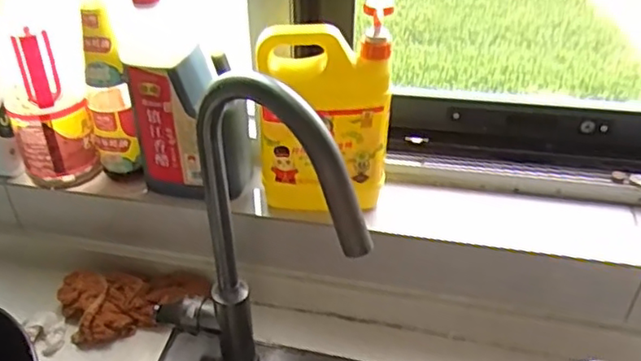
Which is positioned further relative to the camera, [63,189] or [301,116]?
[63,189]

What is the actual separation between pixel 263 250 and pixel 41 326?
0.313m

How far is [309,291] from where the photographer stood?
834mm

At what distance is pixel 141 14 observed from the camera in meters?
0.693

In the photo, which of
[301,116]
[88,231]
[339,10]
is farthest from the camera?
[88,231]

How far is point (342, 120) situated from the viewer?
69.3cm

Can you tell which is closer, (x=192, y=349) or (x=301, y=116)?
(x=301, y=116)

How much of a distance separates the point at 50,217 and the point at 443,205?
545mm

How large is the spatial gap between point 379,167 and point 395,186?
71mm

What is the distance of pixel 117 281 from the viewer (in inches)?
32.15

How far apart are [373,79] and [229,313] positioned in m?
0.301

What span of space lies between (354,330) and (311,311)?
62 millimetres

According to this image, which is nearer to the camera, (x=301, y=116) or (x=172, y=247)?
(x=301, y=116)

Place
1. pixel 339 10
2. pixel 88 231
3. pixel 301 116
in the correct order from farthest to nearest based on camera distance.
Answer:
pixel 88 231
pixel 339 10
pixel 301 116

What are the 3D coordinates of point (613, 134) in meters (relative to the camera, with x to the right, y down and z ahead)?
(0.353, -0.055, 0.825)

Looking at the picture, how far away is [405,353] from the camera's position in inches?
31.14

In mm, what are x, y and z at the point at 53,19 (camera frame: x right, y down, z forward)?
(-318, -193, 708)

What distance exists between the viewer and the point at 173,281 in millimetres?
826

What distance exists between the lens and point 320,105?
67.8 centimetres

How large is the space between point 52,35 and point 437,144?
0.512 m

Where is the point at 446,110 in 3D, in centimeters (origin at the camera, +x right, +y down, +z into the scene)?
(16.0, -9.0, 84.1)

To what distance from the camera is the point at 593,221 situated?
2.614ft

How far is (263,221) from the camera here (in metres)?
0.793
